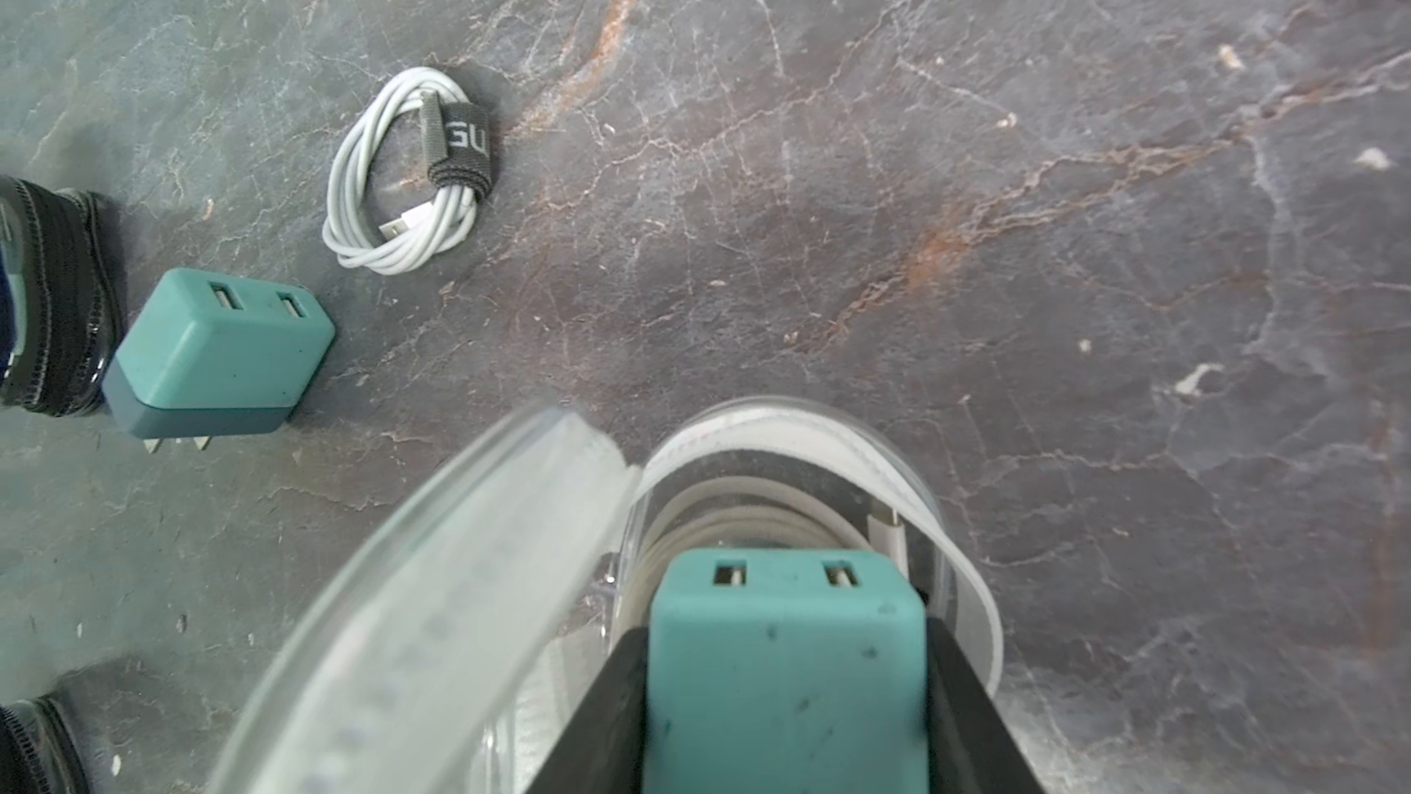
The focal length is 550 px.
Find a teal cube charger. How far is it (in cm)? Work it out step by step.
Location: (226, 343)
Edges: (206, 435), (232, 276)
Size in the image = √((232 − 206)² + (435 − 276)²) = 161 px
Actual size ≈ 5.0 cm
Depth = focal length × actual size / size in the image = 550 × 5.0 / 161 = 17.1 cm
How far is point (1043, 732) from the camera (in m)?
0.114
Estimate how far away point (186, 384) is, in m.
0.166
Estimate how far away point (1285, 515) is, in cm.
10.2
